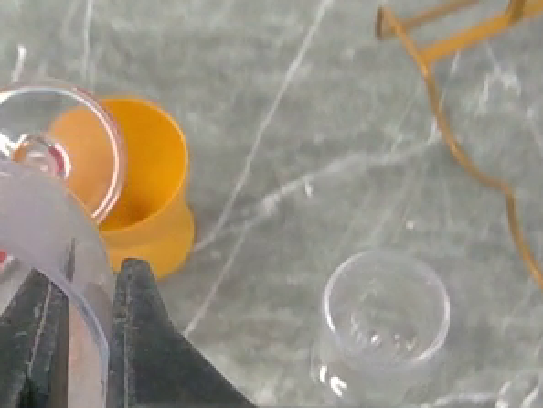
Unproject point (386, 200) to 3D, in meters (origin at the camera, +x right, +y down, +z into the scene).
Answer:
(0.081, -0.003, 0.610)

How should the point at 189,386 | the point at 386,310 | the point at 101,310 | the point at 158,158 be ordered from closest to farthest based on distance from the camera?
1. the point at 189,386
2. the point at 101,310
3. the point at 386,310
4. the point at 158,158

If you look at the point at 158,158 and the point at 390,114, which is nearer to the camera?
the point at 158,158

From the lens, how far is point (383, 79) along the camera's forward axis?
25.41 inches

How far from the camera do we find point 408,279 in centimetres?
40.9

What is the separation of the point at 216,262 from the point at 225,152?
89 millimetres

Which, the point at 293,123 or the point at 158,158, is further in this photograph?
the point at 293,123

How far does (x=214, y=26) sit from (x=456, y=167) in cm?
22.4

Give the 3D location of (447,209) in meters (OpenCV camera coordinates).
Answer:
(0.123, 0.003, 0.607)

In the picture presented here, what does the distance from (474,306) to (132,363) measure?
0.518m

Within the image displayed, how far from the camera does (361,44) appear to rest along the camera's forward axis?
2.153 ft

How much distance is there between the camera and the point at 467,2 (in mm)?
664

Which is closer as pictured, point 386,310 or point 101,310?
point 101,310

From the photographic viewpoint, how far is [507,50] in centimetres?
65.1

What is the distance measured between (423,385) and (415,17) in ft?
0.952

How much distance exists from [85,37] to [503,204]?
359 mm

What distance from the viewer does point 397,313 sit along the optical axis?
408mm

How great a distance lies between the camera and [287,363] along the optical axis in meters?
0.570

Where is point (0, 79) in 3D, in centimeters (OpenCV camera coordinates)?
(-23.4, -10.8, 65.6)

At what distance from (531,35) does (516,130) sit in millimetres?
83

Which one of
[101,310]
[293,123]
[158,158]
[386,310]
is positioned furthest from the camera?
[293,123]

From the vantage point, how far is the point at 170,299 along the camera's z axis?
0.585 meters

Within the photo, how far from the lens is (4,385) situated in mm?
81
